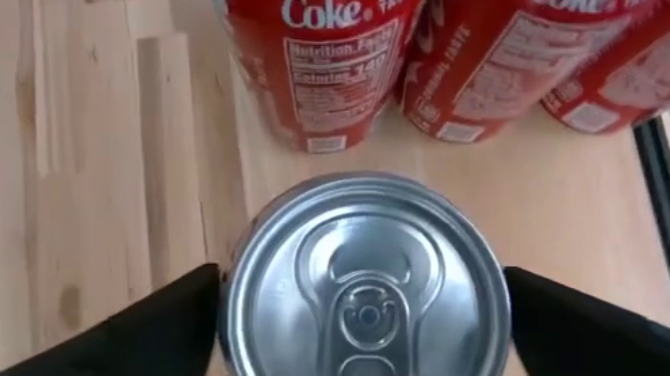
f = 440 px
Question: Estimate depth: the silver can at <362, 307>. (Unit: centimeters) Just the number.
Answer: 9

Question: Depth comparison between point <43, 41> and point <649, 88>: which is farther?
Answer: point <43, 41>

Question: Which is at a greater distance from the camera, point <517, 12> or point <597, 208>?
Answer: point <597, 208>

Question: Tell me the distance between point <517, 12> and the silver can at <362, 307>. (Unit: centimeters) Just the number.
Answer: 8

